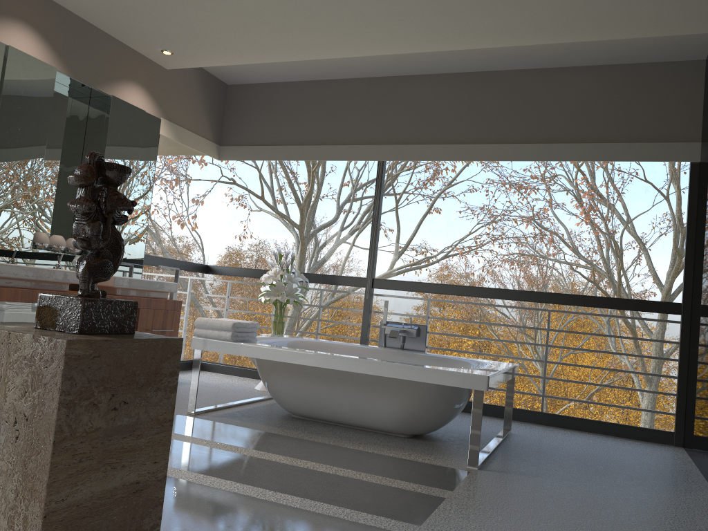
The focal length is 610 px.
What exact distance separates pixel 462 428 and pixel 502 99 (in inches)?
111

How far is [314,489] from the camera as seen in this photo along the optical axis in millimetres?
2657

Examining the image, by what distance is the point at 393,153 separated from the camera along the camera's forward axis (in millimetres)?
5686

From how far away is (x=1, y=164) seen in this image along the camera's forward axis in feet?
13.5

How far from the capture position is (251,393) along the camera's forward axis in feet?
16.7

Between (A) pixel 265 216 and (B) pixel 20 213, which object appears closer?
(B) pixel 20 213

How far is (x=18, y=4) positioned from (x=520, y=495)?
438 centimetres

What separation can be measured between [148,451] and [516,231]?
616 cm

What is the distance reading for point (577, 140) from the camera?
16.7ft

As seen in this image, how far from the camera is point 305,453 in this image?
3.27m

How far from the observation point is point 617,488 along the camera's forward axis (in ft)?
10.5

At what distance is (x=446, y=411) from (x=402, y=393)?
1.08 feet

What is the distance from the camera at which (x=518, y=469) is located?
11.2ft

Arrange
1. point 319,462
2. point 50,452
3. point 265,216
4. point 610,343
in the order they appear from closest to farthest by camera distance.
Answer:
1. point 50,452
2. point 319,462
3. point 265,216
4. point 610,343

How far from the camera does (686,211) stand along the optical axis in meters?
6.75

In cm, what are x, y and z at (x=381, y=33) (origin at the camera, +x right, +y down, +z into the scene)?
(20, -163, 443)

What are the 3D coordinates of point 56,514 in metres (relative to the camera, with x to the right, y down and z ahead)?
(-0.52, 0.45, 1.08)

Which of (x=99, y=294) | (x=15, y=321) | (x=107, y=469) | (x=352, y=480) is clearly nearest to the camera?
(x=107, y=469)

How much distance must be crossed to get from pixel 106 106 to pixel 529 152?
11.6 feet

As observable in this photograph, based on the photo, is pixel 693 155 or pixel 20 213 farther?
pixel 693 155

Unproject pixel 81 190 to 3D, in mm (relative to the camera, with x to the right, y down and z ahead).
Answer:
(-558, -141, 1255)

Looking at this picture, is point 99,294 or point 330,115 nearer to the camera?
point 99,294

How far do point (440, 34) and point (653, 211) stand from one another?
370 cm
